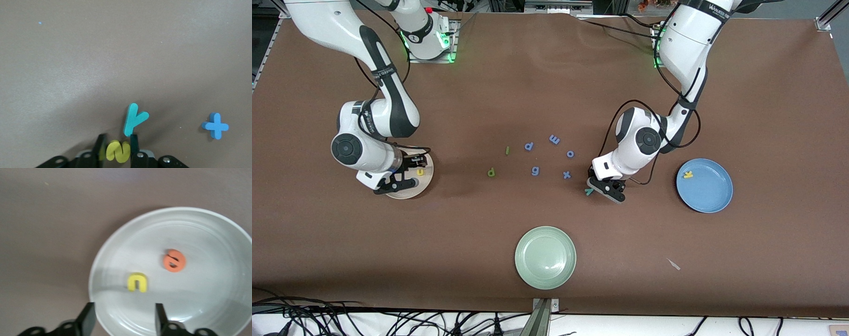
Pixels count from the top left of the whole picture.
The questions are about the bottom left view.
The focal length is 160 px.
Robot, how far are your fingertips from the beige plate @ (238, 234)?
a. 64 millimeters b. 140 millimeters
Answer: b
